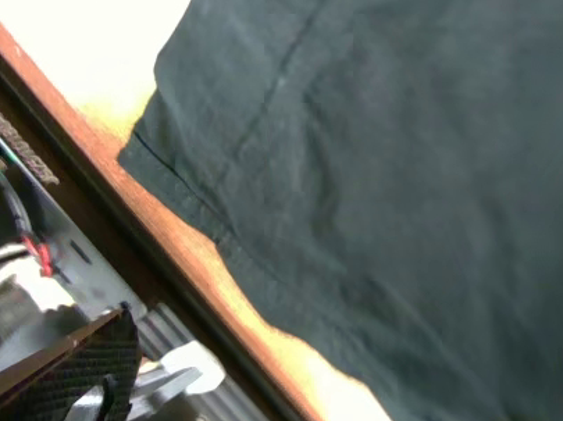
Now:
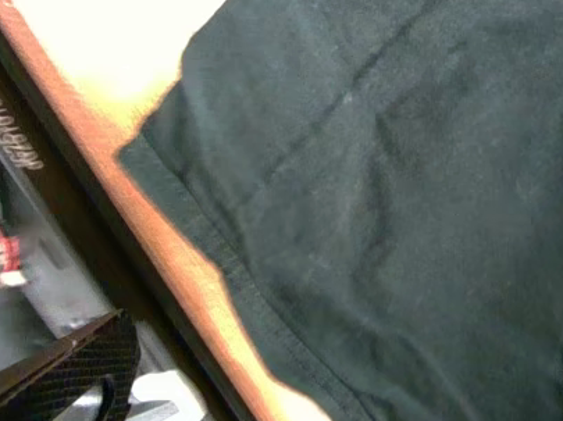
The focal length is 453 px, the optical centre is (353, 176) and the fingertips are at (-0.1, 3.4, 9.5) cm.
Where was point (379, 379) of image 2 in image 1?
[351, 311]
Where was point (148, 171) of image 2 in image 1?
[145, 167]
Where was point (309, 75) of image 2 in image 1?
[251, 69]
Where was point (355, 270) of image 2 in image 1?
[314, 220]
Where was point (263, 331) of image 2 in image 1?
[256, 288]
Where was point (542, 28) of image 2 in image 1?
[401, 5]
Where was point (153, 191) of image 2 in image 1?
[151, 183]
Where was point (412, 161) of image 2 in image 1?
[338, 124]
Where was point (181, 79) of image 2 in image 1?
[158, 88]
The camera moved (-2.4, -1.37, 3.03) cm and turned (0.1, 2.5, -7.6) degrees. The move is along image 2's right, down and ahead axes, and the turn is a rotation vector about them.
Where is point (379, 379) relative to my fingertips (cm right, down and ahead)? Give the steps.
Same point in image 1: (351, 311)
Lens distortion: small
Without the rotation = (351, 311) rotated by (-0.1, -2.5, 7.6) degrees = (313, 309)
Parallax in y = 309 - 379 = -70 px
Pixels from centre = 309 - 176 = 133 px
Depth = (focal length * move down - pixels from centre * move ahead) / parallax = (453 * (-1.37) - 133 * 3.03) / (-70) = (-620.61 - 402.99) / (-70) = -1023.6 / (-70) = 14.6 cm
Right of the camera = (x - centre x) * depth / focal length = (379 - 353) * 14.6 / 453 = 0.8 cm
Down from the camera = (y - centre y) * depth / focal length = (379 - 176) * 14.6 / 453 = 6.5 cm
From the fingertips = (right, down, depth) - fingertips = (0.8, 6.5, 14.6) - (-0.1, 3.4, 9.5) = (0.9, 3.1, 5.1) cm
Would the fingertips close on that exact spot? no
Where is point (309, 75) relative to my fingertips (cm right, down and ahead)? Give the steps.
Same point in image 1: (251, 69)
Lens distortion: small
Without the rotation = (251, 69) rotated by (-0.1, -2.5, 7.6) degrees = (245, 55)
Parallax in x = 245 - 309 = -64 px
Pixels from centre = 245 - 353 = -108 px
Depth = (focal length * move right - pixels from centre * move ahead) / parallax = (453 * (-2.4) - (-108) * 3.03) / (-64) = (-1087.2 - (-327.24)) / (-64) = -759.96 / (-64) = 11.9 cm
Right of the camera = (x - centre x) * depth / focal length = (309 - 353) * 11.9 / 453 = -1.2 cm
Down from the camera = (y - centre y) * depth / focal length = (75 - 176) * 11.9 / 453 = -2.7 cm
From the fingertips = (right, down, depth) - fingertips = (-1.2, -2.7, 11.9) - (-0.1, 3.4, 9.5) = (-1.1, -6.1, 2.4) cm
Would the fingertips close on that exact spot? no
